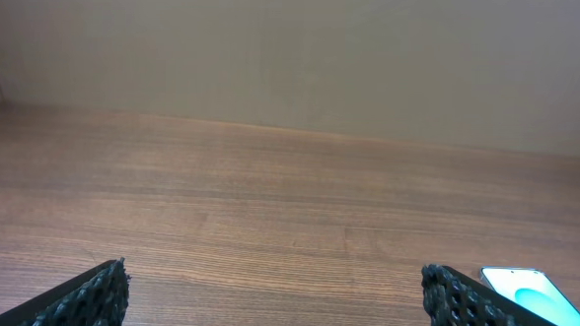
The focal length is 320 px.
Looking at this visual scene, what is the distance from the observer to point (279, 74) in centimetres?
58.6

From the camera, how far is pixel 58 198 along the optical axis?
0.378 meters

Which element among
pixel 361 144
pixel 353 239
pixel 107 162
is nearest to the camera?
pixel 353 239

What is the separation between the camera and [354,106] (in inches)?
24.21

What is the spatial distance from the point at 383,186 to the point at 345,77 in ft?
0.731

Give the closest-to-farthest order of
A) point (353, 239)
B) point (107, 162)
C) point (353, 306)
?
point (353, 306)
point (353, 239)
point (107, 162)

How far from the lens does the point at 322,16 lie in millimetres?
539

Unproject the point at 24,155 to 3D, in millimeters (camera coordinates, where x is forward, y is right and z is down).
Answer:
(455, -390, -12)

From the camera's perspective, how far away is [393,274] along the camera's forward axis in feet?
1.085

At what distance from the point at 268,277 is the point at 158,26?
472 millimetres

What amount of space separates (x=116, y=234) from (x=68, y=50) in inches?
16.87

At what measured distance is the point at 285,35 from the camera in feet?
1.818

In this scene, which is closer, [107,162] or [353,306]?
[353,306]

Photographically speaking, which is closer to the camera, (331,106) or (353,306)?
(353,306)

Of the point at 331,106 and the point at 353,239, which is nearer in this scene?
the point at 353,239

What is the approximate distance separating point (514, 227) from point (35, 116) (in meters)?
0.797

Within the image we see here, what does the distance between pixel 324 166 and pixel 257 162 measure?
10.6cm

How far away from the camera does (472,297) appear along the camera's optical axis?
3.02 inches

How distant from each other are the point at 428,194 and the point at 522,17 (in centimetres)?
34.5

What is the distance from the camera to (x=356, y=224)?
396 millimetres

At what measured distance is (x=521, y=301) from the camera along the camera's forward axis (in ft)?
1.015

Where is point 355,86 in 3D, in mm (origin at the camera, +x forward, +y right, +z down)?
(596, 121, -142)

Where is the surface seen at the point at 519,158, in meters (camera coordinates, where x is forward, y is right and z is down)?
(0.628, 0.447, -0.010)
